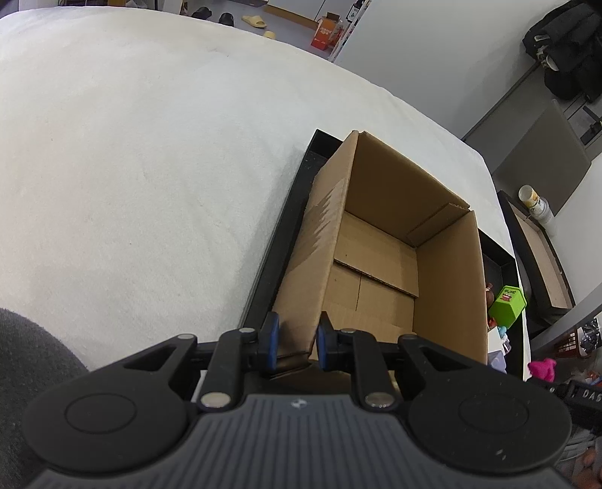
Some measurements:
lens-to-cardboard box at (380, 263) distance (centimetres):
28.3
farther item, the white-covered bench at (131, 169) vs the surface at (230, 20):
surface at (230, 20)
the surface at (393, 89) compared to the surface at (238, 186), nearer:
surface at (238, 186)
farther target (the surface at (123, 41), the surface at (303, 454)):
surface at (123, 41)
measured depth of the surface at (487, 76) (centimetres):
107.2
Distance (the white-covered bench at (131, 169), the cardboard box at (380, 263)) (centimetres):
27.6
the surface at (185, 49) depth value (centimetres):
39.1
